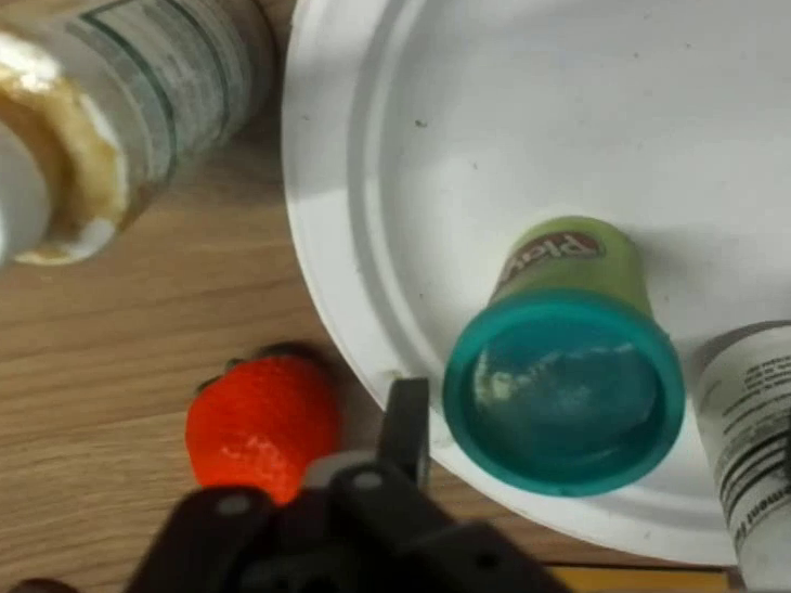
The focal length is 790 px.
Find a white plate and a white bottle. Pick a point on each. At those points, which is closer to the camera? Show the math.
White plate: pixel (700, 76), depth ≈ 17.8 cm
White bottle: pixel (68, 98), depth ≈ 12.3 cm
Depths: 12.3 < 17.8
Closer to the camera: white bottle
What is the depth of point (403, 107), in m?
0.184
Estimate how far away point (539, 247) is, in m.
0.185
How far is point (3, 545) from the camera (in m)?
0.314
